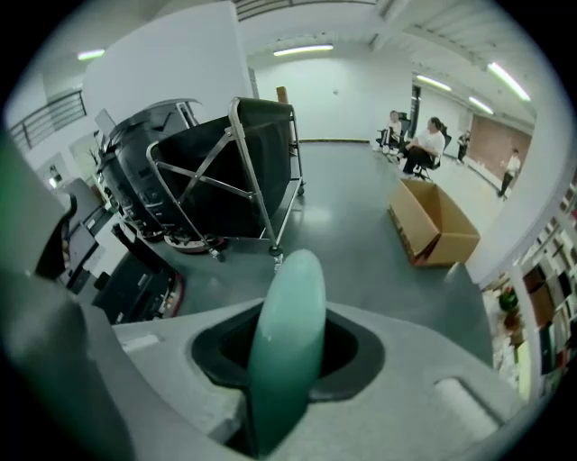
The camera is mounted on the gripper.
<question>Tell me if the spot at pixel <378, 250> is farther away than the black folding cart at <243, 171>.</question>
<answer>Yep.</answer>
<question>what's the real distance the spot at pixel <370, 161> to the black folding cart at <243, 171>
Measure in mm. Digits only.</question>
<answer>2411</answer>
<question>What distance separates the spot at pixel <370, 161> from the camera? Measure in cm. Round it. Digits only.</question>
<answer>198</answer>
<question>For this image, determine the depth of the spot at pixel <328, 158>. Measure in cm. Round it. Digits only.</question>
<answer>211</answer>
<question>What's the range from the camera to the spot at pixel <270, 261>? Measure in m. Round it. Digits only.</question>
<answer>0.88</answer>
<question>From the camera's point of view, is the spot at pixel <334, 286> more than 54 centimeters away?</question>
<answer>Yep.</answer>
